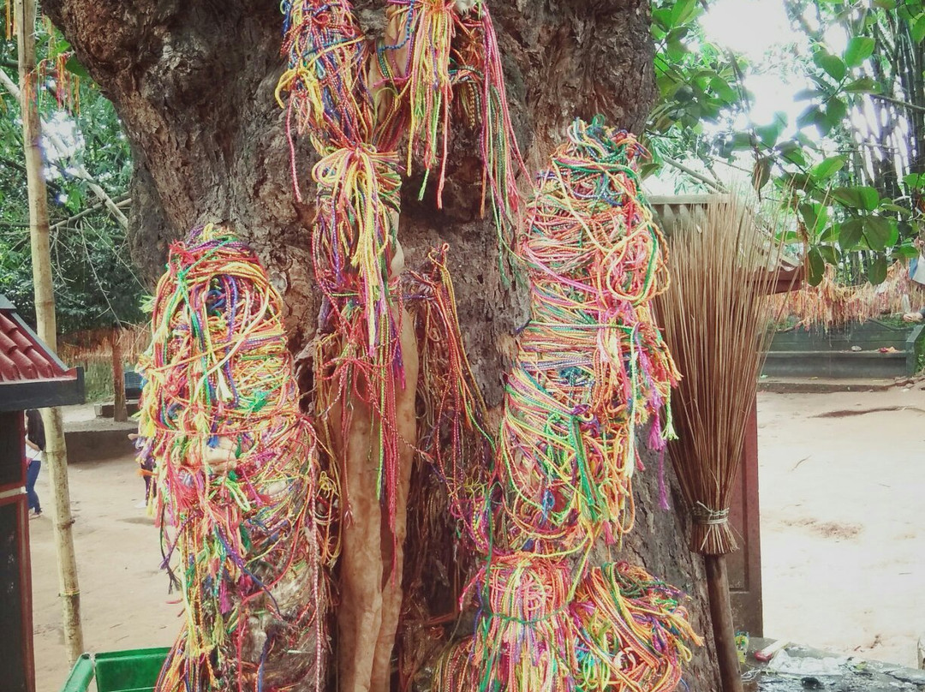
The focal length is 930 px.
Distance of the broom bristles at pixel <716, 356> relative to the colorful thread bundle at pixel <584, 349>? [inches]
21.9 in
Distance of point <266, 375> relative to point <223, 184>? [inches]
17.1 in
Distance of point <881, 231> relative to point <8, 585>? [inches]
89.1 in
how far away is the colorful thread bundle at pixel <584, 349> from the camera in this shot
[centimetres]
164.2 cm
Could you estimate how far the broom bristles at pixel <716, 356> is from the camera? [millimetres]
2072 mm
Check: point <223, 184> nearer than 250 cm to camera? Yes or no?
yes
